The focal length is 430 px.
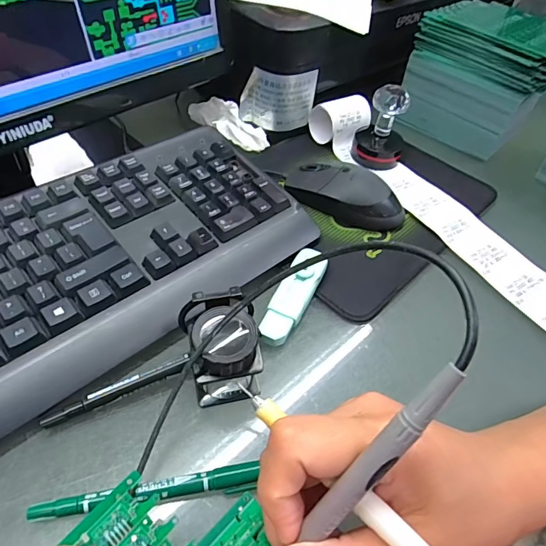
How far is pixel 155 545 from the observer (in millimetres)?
185

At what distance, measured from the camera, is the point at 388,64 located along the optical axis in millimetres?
486

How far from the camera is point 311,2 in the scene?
1.355 feet

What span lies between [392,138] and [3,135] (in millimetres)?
360

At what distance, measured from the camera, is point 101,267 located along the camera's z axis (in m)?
0.292

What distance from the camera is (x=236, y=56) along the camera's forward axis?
423mm

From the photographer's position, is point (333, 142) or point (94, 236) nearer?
point (94, 236)

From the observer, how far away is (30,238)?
0.971 ft

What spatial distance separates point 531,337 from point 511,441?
0.163m

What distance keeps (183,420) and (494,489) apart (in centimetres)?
17.1

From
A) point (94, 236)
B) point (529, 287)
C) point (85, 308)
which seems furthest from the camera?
point (529, 287)

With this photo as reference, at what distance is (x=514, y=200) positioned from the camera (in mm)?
472

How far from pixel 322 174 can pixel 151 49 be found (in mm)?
182

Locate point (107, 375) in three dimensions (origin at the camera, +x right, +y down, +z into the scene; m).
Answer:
(-0.106, 0.065, 0.272)

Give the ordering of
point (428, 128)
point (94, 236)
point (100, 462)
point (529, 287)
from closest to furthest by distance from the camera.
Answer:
1. point (100, 462)
2. point (94, 236)
3. point (529, 287)
4. point (428, 128)

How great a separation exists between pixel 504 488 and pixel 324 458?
0.270 ft

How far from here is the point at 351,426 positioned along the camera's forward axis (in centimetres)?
15.9

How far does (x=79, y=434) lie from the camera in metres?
0.251

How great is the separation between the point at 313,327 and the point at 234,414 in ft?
0.289

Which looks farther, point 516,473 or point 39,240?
point 39,240

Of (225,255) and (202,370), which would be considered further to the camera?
(225,255)

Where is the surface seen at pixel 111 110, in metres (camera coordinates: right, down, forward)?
(-0.139, -0.140, 0.368)

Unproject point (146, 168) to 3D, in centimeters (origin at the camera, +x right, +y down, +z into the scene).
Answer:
(-10.6, -8.7, 35.7)
